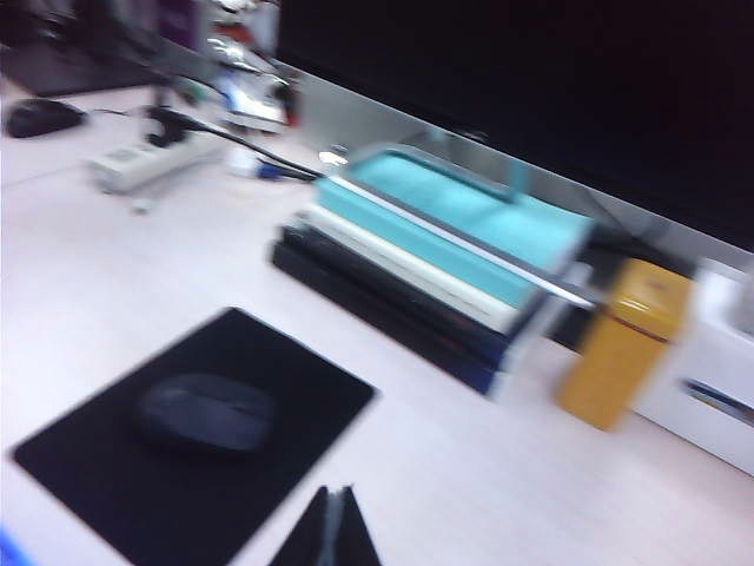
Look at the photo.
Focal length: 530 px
(1) In this wrist-cam shot, is the mouse on the left or the right side of the fingers?
Solution: left
(2) Is the gripper going to be short of the mouse even after moving 50 centimetres in the direction it points? Reply YES or NO.
Solution: NO
